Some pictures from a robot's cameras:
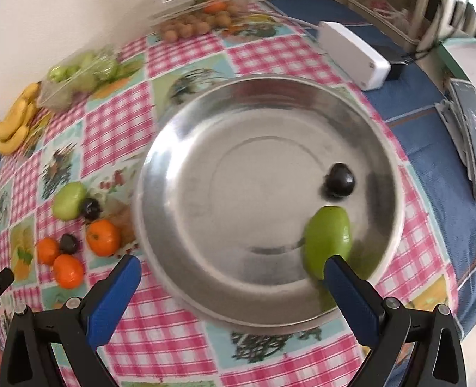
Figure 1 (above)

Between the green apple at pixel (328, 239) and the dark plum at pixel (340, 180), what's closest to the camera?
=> green apple
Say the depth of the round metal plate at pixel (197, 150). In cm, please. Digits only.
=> 21.9
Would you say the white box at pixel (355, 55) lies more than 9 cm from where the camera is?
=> yep
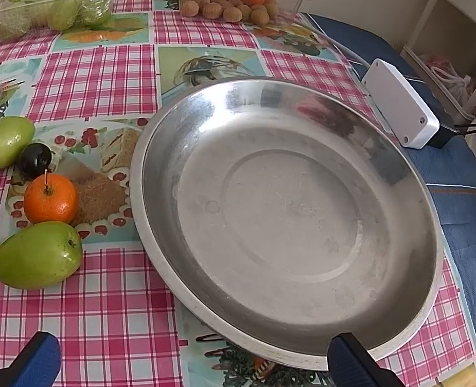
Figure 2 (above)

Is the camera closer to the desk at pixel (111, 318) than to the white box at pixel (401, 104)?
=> yep
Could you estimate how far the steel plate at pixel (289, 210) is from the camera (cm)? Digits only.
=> 23.5
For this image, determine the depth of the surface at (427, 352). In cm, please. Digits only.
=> 19.0
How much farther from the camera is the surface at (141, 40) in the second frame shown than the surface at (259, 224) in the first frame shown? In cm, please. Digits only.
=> 14.2
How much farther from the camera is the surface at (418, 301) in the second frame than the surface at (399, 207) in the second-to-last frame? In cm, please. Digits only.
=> 4.2
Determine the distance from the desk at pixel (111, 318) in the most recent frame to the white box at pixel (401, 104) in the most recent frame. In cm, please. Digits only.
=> 36.3
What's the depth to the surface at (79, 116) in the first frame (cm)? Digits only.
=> 28.1
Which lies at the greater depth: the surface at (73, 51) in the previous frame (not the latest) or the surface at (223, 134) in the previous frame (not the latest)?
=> surface at (73, 51) in the previous frame (not the latest)
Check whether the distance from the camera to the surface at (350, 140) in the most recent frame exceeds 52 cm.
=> nope
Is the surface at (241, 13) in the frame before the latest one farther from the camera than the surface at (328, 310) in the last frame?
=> yep
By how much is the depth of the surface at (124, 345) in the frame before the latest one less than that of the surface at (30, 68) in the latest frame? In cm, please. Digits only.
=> 11.7
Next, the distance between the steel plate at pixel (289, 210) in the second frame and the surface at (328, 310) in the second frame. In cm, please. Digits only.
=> 7.9
